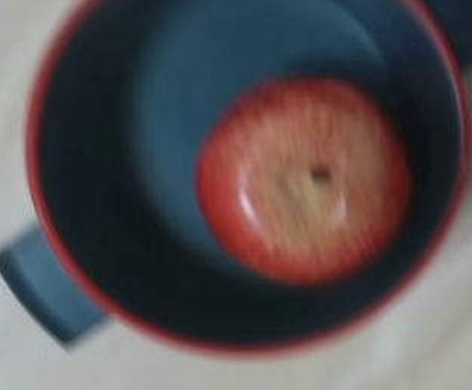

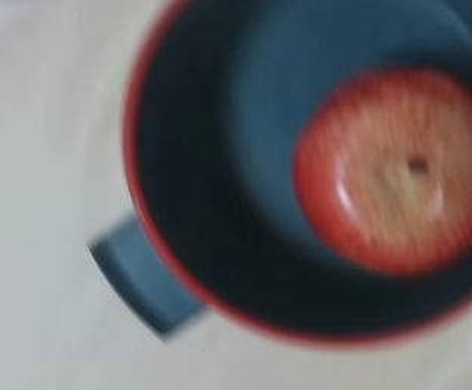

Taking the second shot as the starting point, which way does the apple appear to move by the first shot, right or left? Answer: left
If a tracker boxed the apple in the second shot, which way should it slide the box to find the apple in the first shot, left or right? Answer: left
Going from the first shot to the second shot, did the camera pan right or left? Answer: left
